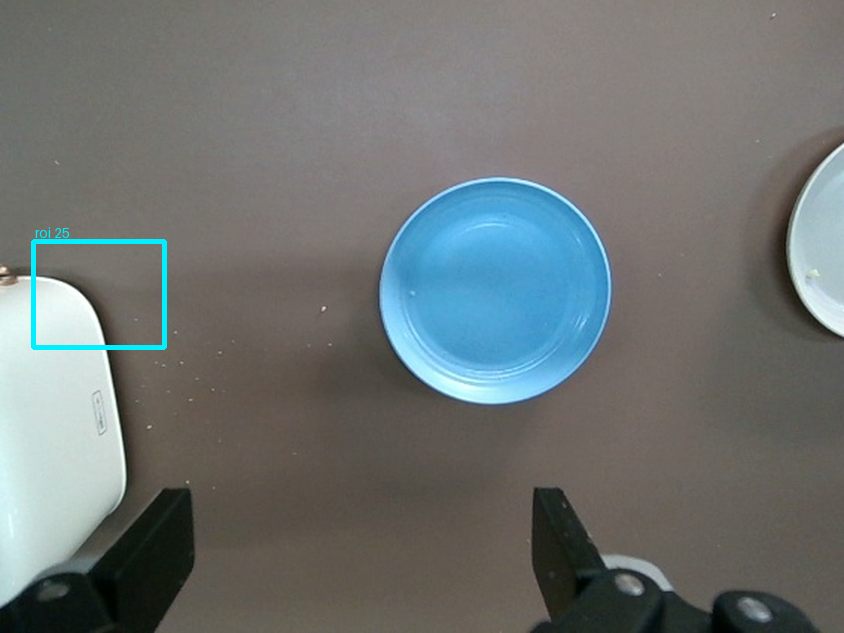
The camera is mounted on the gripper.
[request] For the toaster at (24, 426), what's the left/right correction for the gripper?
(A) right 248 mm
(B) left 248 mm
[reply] (B)
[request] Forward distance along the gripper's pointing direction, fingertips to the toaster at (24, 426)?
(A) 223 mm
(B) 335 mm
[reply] (A)
